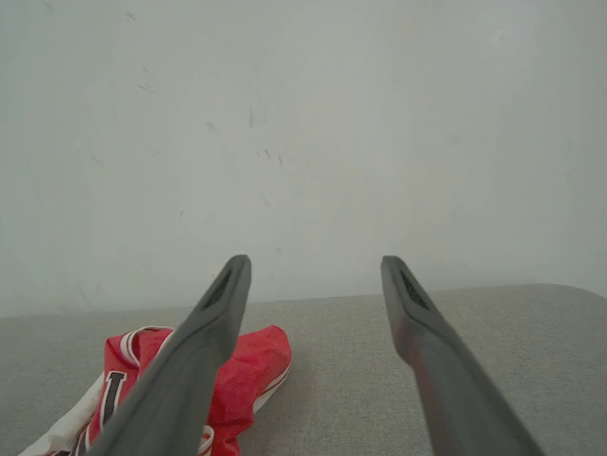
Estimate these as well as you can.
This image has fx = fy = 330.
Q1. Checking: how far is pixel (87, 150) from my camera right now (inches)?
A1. 20.9 in

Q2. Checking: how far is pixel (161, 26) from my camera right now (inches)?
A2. 18.1 in

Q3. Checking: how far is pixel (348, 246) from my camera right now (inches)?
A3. 21.8 in

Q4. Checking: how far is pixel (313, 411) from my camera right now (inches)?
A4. 11.1 in

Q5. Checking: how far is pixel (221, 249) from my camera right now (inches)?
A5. 22.7 in

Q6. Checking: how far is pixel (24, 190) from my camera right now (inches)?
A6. 22.3 in

